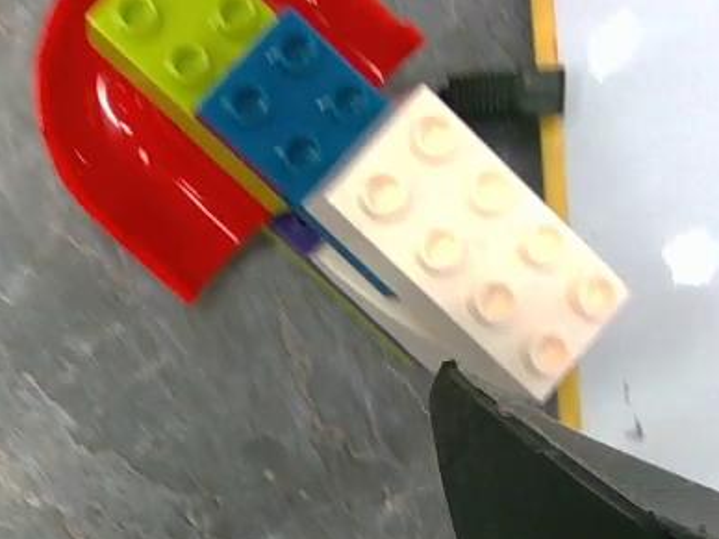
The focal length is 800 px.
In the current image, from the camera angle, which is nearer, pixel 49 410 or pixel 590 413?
pixel 49 410

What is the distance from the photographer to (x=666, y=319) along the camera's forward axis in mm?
264

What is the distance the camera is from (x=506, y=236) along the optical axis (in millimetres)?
174

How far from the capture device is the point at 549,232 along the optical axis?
177 mm

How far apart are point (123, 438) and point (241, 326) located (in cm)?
4.7

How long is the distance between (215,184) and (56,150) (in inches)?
1.63

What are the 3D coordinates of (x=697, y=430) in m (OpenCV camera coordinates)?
(0.104, 0.051, 0.273)

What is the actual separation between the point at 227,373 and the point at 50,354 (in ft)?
0.17

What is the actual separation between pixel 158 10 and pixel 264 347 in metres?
0.10

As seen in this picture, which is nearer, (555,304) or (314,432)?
(555,304)

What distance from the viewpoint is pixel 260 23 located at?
0.614 ft

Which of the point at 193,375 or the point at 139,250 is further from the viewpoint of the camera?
the point at 193,375

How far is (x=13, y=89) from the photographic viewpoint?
213 mm

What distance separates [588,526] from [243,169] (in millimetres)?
121

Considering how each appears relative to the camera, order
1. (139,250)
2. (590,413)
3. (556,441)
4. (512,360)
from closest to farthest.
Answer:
(556,441) < (512,360) < (139,250) < (590,413)

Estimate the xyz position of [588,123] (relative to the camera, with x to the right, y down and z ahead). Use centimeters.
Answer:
(6.3, -4.1, 24.5)

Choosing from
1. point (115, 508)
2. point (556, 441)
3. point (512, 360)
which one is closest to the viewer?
point (556, 441)

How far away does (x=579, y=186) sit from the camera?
0.25 metres

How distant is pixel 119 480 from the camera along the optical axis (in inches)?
8.72

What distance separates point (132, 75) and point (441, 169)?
7.7 centimetres

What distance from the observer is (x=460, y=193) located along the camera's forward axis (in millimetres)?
172

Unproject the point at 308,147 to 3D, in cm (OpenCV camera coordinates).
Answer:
(-1.2, -2.7, 17.9)

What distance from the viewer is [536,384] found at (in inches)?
6.89
